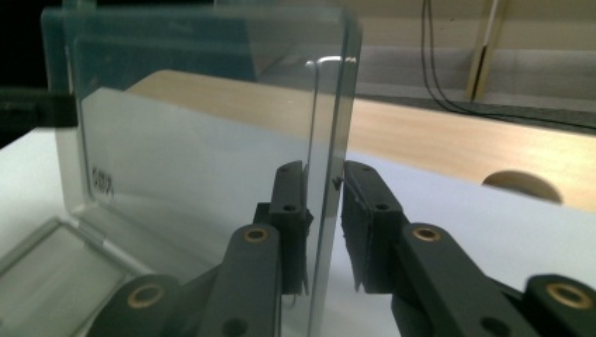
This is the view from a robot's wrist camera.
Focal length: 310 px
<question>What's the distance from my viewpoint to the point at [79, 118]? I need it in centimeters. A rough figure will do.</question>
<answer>Maybe 20 centimeters.</answer>
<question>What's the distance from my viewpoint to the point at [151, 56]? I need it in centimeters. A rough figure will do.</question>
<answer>Somewhere near 15 centimeters.</answer>
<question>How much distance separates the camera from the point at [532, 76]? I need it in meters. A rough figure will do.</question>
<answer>Approximately 1.27 meters.</answer>
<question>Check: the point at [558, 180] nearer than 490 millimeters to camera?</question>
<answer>Yes</answer>
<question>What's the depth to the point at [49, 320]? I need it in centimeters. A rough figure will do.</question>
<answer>It's about 17 centimeters away.</answer>
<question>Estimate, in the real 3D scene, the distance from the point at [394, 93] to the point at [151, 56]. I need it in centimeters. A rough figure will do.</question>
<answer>They're about 146 centimeters apart.</answer>
